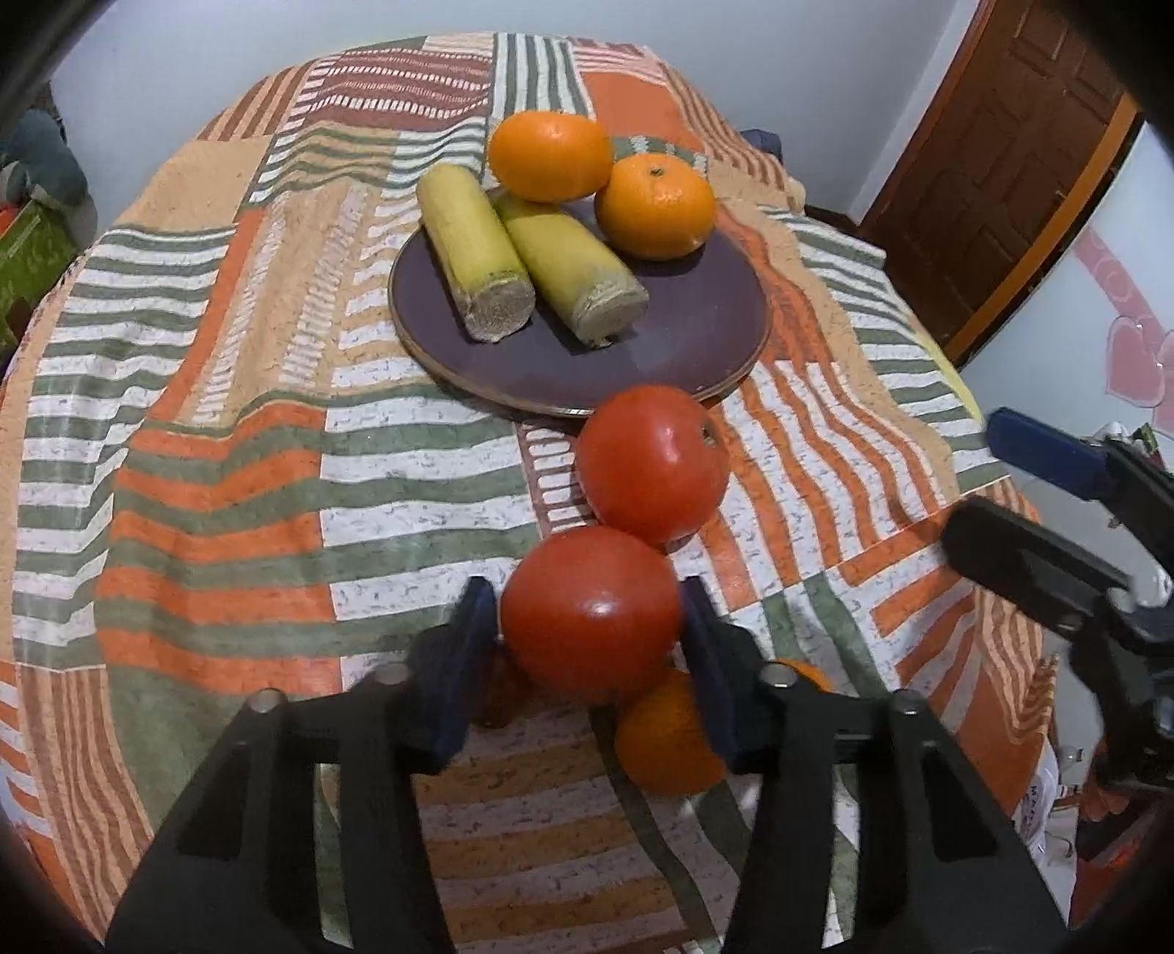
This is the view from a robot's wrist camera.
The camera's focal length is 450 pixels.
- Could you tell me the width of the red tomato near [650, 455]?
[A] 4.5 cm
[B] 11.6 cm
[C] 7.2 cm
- A
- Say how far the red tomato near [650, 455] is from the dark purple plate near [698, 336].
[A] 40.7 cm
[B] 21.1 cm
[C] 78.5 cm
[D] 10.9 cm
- D
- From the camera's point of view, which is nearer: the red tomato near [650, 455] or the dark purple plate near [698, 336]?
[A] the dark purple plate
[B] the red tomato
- B
